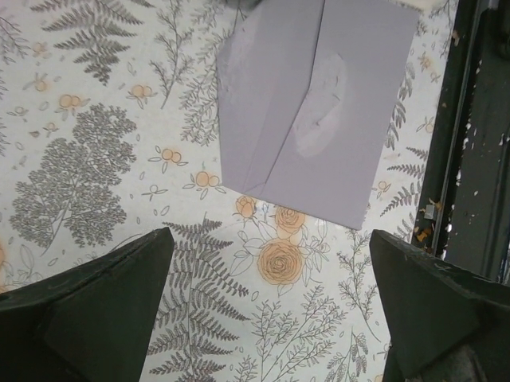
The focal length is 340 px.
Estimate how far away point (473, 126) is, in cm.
32.8
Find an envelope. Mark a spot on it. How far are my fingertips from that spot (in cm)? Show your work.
Where the fingertips would meet: pixel (268, 237), depth ≈ 14.9 cm
Envelope: pixel (312, 57), depth ≈ 31.4 cm
Forward = object depth - fingertip depth = 31.4 - 14.9 = 16.5 cm
Right of the fingertips ≈ 3.8 cm
Down from the fingertips ≈ -14.5 cm
Total distance = √(forward² + right² + down²) = √(16.5² + 3.8² + (-14.5)²) = 22.3 cm
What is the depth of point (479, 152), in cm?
32.7
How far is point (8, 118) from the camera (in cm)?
28.1
